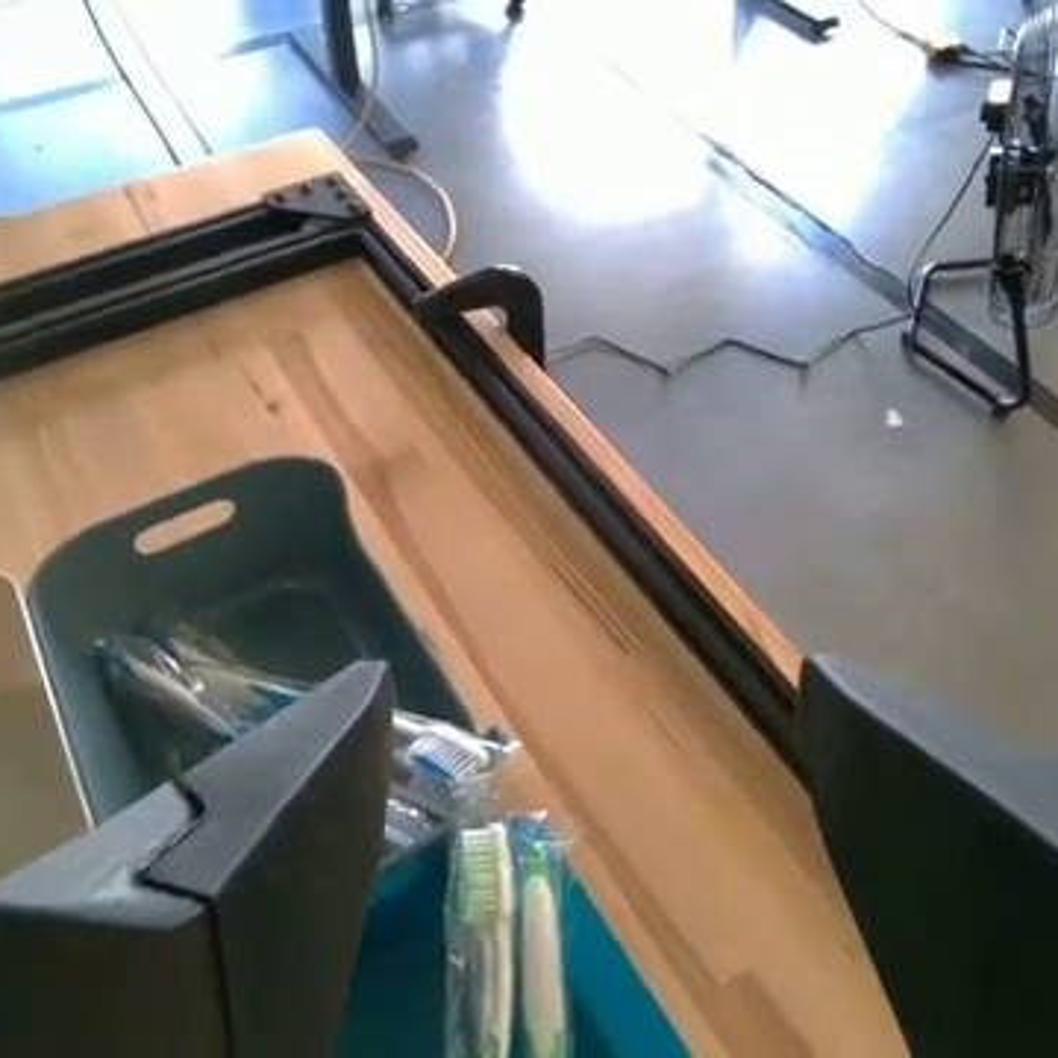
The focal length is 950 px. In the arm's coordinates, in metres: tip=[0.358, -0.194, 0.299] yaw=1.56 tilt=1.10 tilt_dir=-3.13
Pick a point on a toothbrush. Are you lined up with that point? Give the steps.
Toothbrush: pixel (545, 980)
Spot straight below the gripper: below the picture
Error right in the picture ≈ -0.012 m
Error up in the picture ≈ 0.042 m
Picture right, in the arm's axes = (cos(yaw), sin(yaw)) = (cos(1.56), sin(1.56)) = (0.011, 1.000)
Picture up, in the arm's axes = (-sin(yaw), cos(yaw)) = (-1.000, 0.011)
Move = error right · picture right + error up · picture up = -0.012 · (0.011, 1.000) + 0.042 · (-1.000, 0.011) = (-0.042, -0.012) m
Goal = tip + move = (0.358, -0.194) + (-0.042, -0.012) = (0.316, -0.206) m
Length of the move = √((-0.042)² + (-0.012)²) = 0.044 m
Lined up (within 0.02 m)? 0.044 ≥ 0.02, so no
